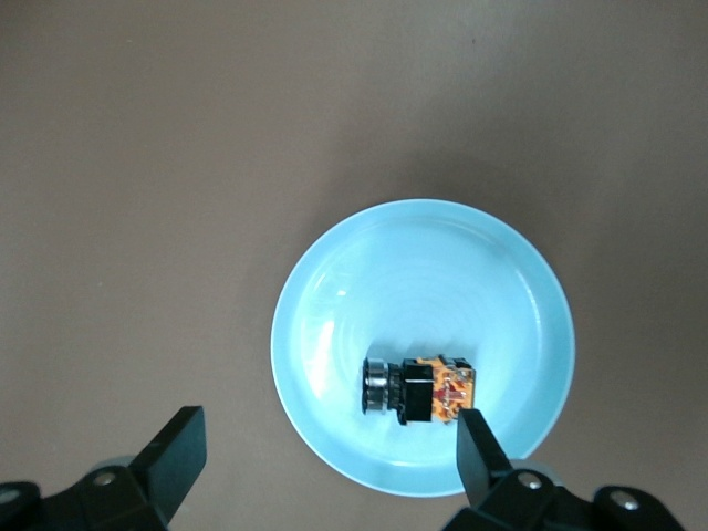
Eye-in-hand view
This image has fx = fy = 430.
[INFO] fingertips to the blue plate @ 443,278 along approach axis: 5 inches.
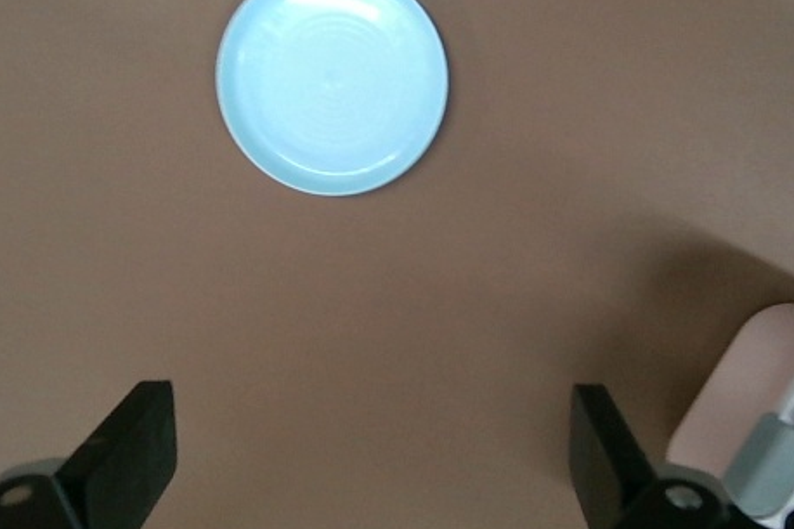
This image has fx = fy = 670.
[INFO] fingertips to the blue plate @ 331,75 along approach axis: 16 inches.
